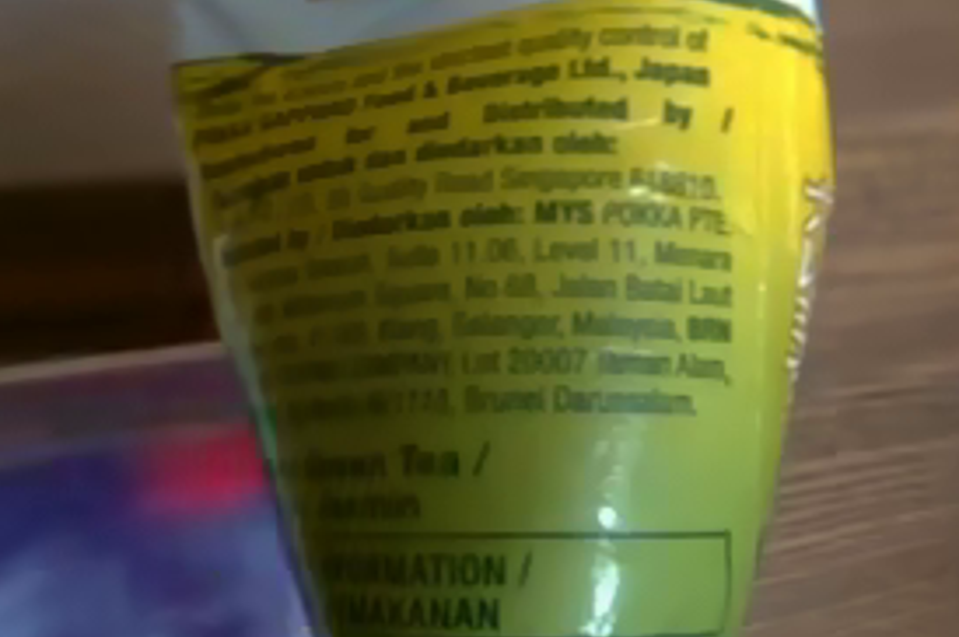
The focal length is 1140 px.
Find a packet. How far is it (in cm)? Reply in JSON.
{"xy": [505, 92], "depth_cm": 6.0}
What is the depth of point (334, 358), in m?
0.061
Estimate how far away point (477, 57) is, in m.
0.060
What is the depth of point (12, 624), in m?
0.193
